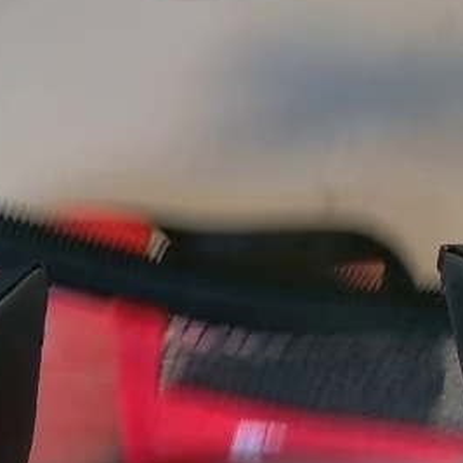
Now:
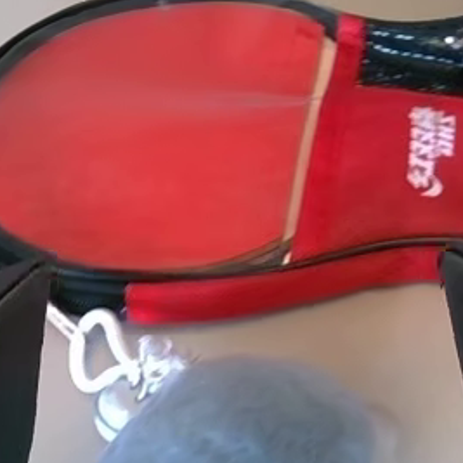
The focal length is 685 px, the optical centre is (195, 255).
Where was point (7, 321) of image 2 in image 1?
on the gripper
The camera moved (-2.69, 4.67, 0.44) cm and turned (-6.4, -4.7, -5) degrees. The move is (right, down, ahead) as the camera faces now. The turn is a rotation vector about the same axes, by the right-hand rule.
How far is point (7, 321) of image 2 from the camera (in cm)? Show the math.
Same point in image 1: it moves with the camera, so can't triangulate
Estimated depth ≈ 10.4 cm
